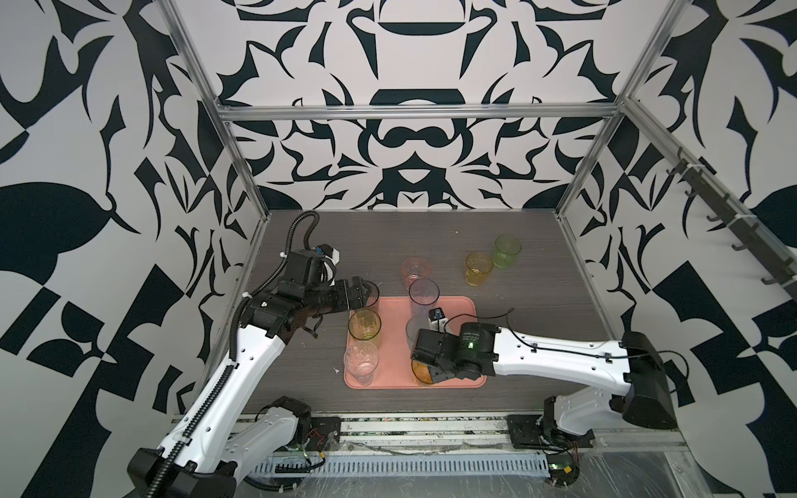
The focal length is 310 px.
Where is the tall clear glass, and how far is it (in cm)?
(362, 362), 84.8 cm
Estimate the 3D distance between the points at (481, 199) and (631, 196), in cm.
48.4
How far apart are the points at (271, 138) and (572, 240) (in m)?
1.155
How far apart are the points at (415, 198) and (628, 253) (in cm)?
72.3
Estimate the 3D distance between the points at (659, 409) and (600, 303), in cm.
72.3
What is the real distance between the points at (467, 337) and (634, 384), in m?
0.225
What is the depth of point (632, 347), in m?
0.437
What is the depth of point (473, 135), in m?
1.046
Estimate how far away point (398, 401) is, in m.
0.808
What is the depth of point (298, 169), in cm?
113.8
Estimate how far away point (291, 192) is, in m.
1.206
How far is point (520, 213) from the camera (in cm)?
126.9
